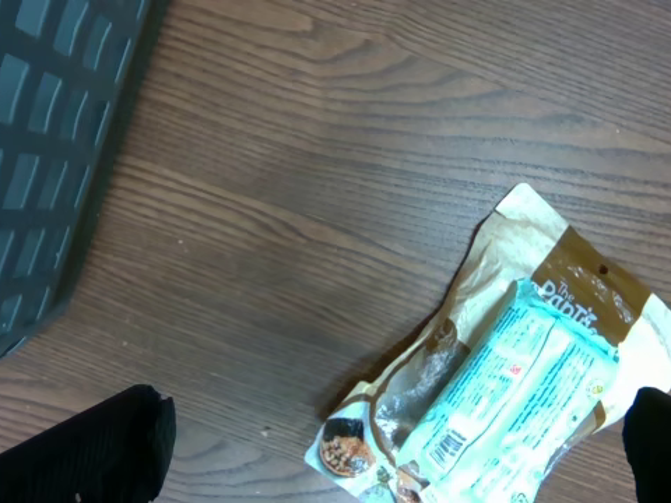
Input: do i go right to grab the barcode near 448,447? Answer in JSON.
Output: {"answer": true}
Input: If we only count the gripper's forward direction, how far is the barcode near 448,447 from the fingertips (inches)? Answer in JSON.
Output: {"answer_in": 4.3}
